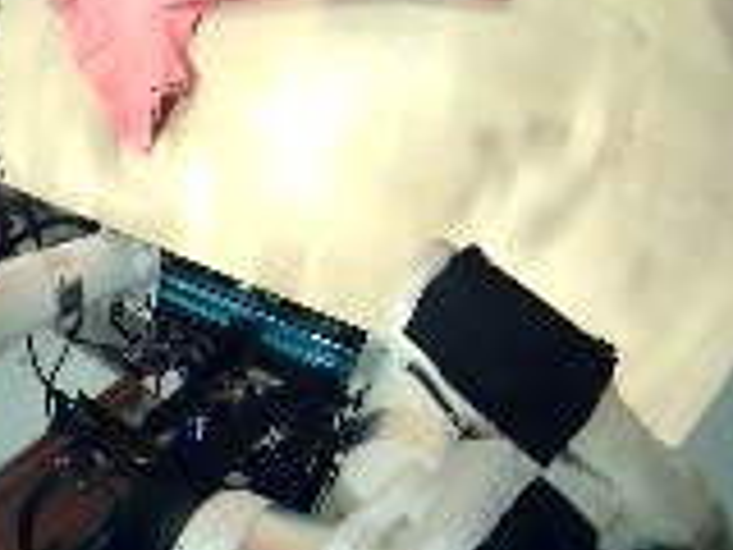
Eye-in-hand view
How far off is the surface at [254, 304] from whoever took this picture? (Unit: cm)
44.8
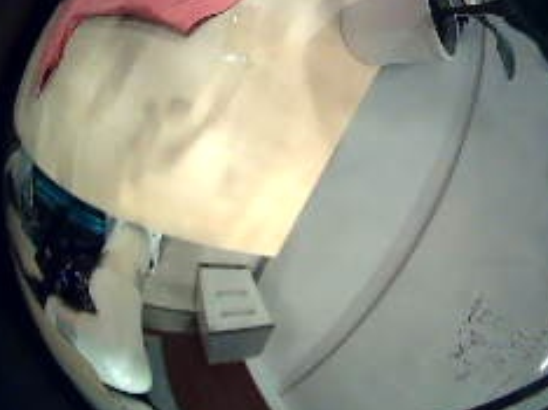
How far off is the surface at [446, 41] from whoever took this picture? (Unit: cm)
13.4
